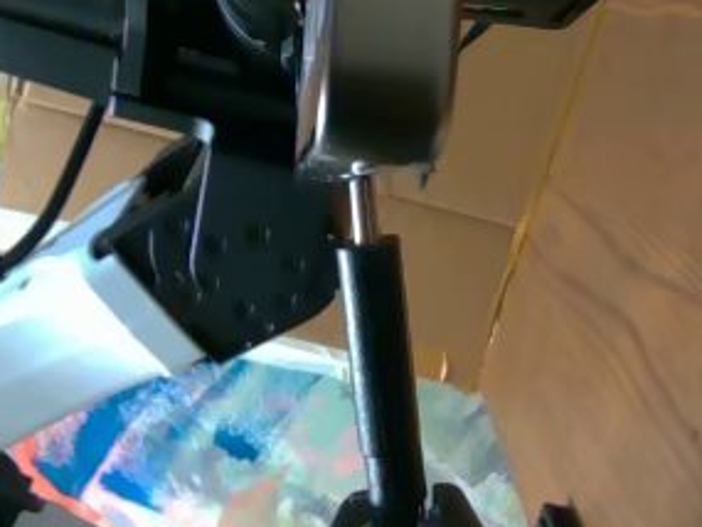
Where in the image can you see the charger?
(375, 375)

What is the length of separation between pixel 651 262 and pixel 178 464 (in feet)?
2.192

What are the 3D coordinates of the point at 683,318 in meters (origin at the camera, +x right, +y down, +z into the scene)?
(0.220, 0.037, 0.518)

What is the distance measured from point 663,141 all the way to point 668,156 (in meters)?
0.023

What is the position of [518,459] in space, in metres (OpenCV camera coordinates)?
(0.163, 0.190, 0.770)

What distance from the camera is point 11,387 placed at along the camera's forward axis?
302 millimetres

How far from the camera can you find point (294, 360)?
96.8cm

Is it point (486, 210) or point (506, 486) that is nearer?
point (486, 210)

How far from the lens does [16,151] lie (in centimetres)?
87.9

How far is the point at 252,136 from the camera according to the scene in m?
0.241

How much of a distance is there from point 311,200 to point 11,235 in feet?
2.512

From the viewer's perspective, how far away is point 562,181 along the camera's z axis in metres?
0.841

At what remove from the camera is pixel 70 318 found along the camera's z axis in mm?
279

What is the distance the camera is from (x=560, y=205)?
2.721 feet

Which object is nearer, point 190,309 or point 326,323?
point 190,309

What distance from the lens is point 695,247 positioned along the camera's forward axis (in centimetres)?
52.3

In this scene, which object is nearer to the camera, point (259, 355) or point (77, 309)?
point (77, 309)

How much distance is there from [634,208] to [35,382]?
0.494 m
